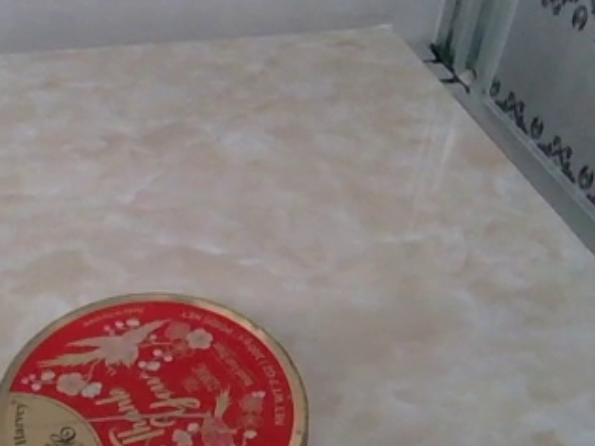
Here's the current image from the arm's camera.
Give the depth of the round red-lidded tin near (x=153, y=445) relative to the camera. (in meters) 0.212 m from the camera.
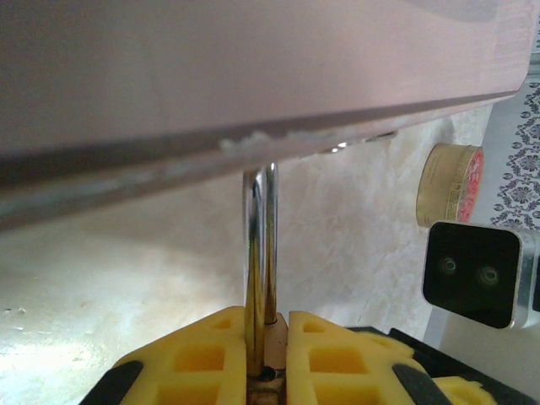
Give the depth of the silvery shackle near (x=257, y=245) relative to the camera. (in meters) 0.067 m from the camera.
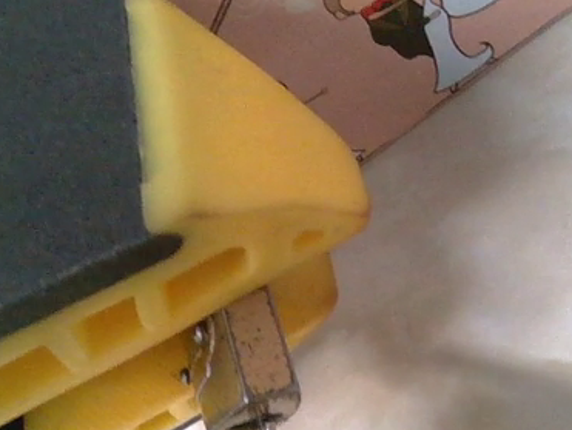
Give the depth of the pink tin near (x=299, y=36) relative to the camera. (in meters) 0.122 m from the camera.
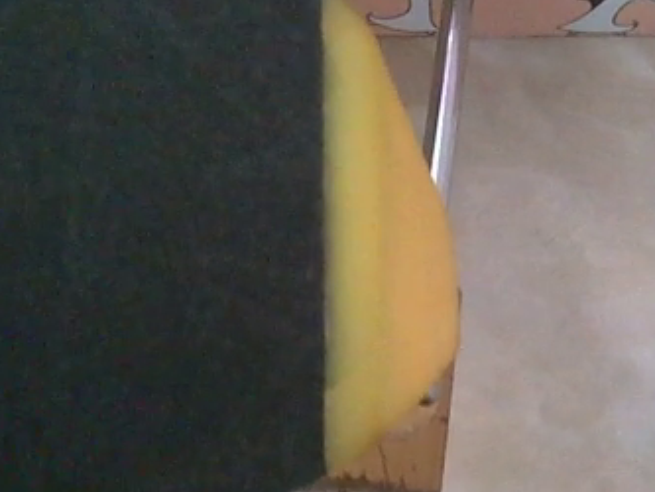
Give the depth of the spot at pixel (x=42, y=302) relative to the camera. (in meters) 0.043 m from the camera.
